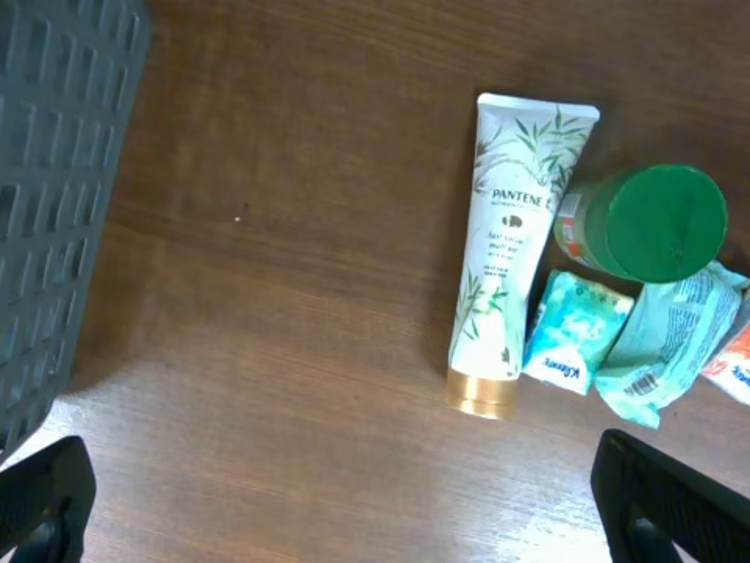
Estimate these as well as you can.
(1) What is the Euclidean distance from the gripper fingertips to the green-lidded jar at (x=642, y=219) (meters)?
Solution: Roughly 0.251 meters
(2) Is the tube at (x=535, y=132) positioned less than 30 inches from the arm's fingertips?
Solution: Yes
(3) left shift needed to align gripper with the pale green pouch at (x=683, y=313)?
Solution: No
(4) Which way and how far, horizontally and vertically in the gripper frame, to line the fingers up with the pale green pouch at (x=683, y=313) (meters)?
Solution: Right by 0.225 meters and down by 0.095 meters
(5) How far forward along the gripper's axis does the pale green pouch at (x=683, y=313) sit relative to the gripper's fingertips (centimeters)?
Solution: Roughly 22.3 centimeters
